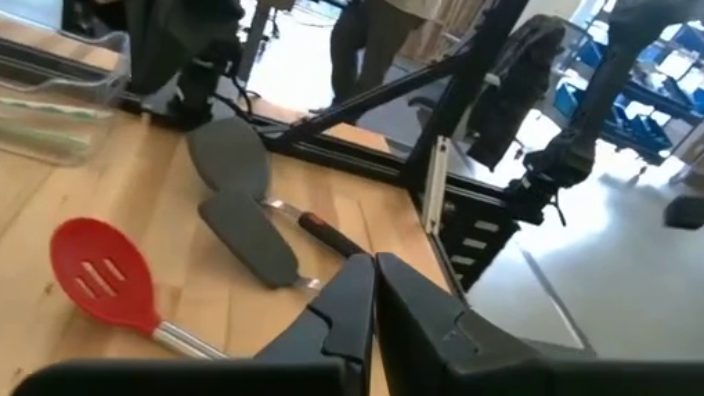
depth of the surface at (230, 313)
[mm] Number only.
407
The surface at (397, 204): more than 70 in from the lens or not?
No
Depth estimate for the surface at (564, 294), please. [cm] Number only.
243.8
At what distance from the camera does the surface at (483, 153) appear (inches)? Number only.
94.4
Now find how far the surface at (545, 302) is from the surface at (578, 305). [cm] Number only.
21.8
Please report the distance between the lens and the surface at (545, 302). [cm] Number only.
233.2
